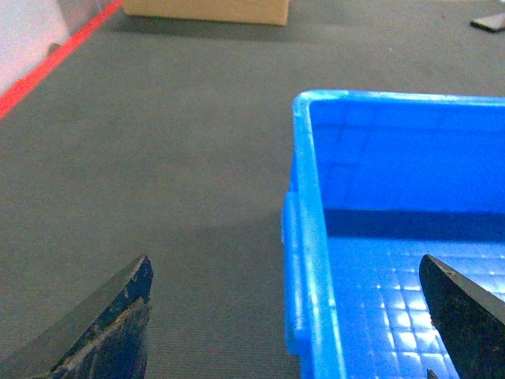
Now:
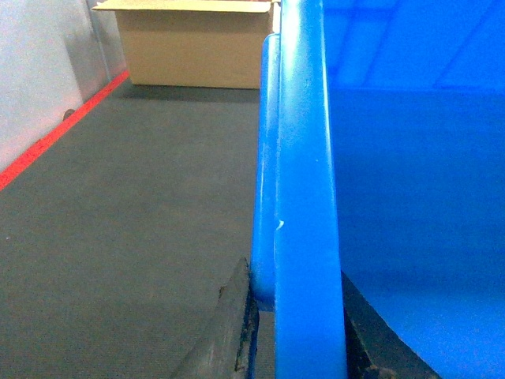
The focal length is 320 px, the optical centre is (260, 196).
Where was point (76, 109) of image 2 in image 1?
[61, 44]
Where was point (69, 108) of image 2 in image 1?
[54, 42]
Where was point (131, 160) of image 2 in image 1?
[129, 106]
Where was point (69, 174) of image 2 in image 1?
[61, 120]
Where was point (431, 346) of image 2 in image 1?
hidden
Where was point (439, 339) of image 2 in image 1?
hidden
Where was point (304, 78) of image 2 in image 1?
moved
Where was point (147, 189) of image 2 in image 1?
[150, 141]
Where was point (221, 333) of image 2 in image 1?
on the gripper
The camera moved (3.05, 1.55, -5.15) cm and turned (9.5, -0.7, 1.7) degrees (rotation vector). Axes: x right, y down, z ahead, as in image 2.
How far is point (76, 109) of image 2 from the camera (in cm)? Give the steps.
Match in image 1: (61, 44)
Lens distortion: small
With the camera's turn undone = (61, 44) rotated by (-9.5, 0.7, -1.7) degrees = (75, 111)
Disparity in y = 111 − 109 = 2 px, too small to triangulate
Depth ≈ 88.9 cm
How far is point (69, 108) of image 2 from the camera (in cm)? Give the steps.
Match in image 1: (54, 42)
Lens distortion: small
With the camera's turn undone = (54, 42) rotated by (-9.5, 0.7, -1.7) degrees = (68, 109)
Disparity in x = 68 − 69 = -1 px, too small to triangulate
Depth ≈ 86.2 cm
